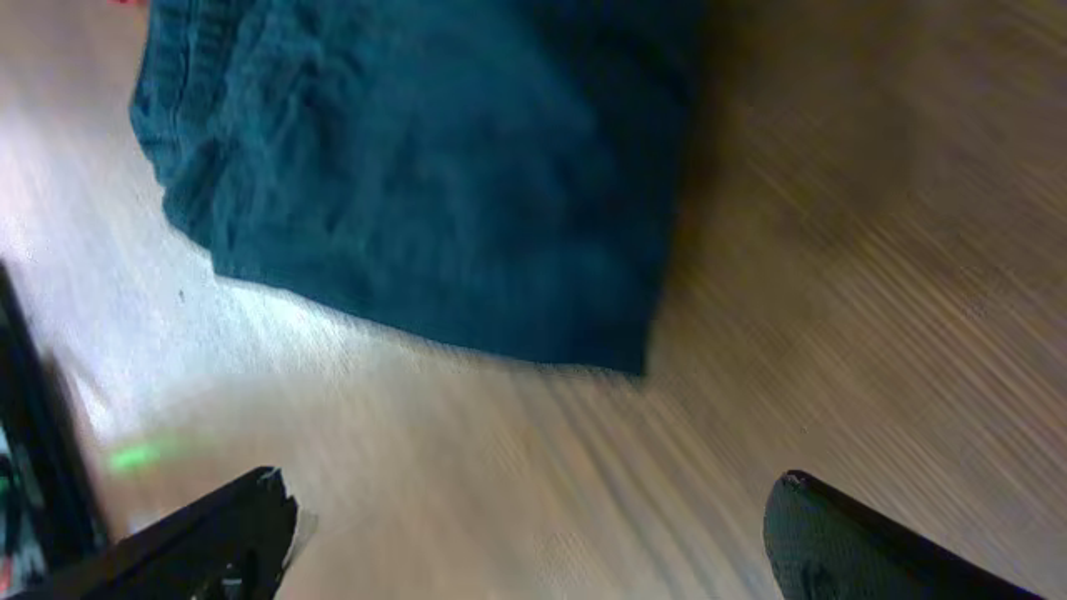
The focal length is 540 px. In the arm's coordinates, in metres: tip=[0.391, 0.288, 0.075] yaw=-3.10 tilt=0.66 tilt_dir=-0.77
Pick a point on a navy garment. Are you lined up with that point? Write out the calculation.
Navy garment: at (394, 205)
Where the gripper would land if it went straight down: (658, 418)
Offset right in the image: about -0.066 m
Offset up in the image: about 0.064 m
Image right, in the arm's axes = (cos(yaw), sin(yaw)) = (cos(-3.10), sin(-3.10)) = (-0.999, -0.042)
Image up, in the arm's axes = (-sin(yaw), cos(yaw)) = (0.042, -0.999)
Move = offset right * image right + offset up * image up = -0.066 * (-0.999, -0.042) + 0.064 * (0.042, -0.999) = (0.069, -0.061) m
Goal = tip + move = (0.391, 0.288) + (0.069, -0.061) = (0.460, 0.227) m
Length of the move = sqrt(0.069^2 + (-0.061)^2) = 0.092 m
Lined up (within 0.02 m)? 0.092 >= 0.02, so no
